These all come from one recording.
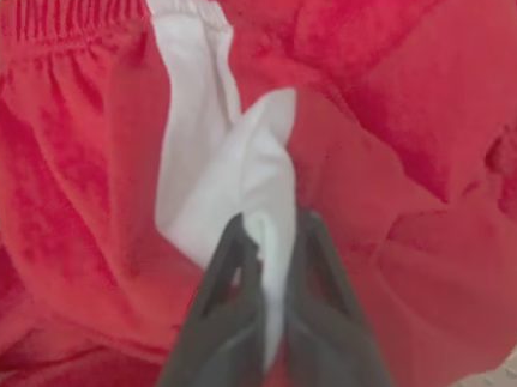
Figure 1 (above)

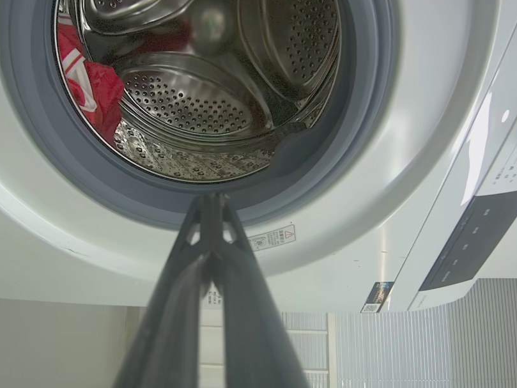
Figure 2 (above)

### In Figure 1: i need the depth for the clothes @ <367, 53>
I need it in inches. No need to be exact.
Roughly 6 in

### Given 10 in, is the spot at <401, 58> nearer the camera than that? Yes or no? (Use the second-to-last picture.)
Yes

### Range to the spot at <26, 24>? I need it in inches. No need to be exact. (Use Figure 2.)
Roughly 9 in

